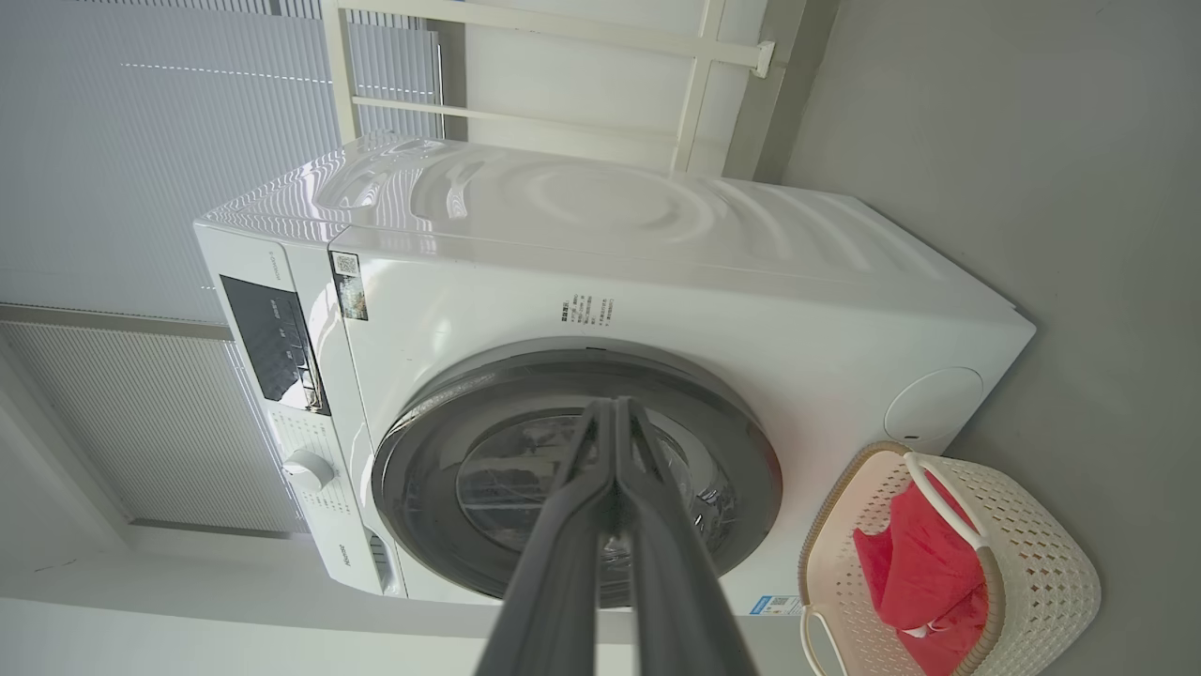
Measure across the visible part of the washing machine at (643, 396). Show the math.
Actual span ≈ 77.0 cm
Edge pixels: (237, 345), (954, 435)
Span in pixels = sqrt((954 - 237)^2 + (435 - 345)^2) = 723 px
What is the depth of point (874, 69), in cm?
82.7
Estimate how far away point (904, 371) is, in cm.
44.7
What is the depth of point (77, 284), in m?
1.36
